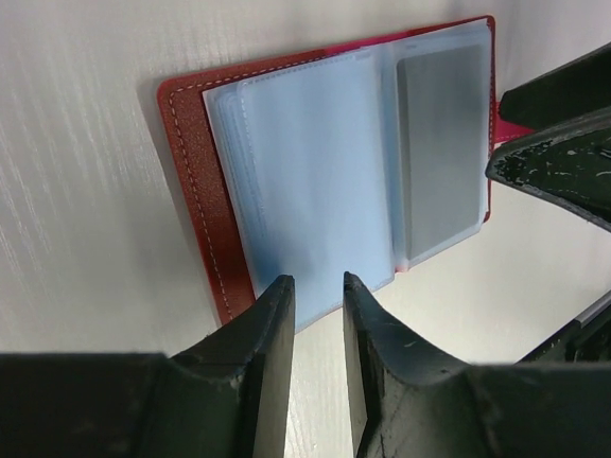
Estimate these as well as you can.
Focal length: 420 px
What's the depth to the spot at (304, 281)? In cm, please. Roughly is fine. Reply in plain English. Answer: The spot at (304, 281) sits 16 cm from the camera.
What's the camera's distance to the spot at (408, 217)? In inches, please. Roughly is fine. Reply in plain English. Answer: The distance between the lens and the spot at (408, 217) is 7 in.
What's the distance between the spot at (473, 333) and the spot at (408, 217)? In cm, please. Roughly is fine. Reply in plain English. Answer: The vector from the spot at (473, 333) to the spot at (408, 217) has a length of 13 cm.
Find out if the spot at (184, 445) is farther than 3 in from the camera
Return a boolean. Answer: False
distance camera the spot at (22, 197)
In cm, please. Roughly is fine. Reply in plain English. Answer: The spot at (22, 197) appears at a camera distance of 11 cm.
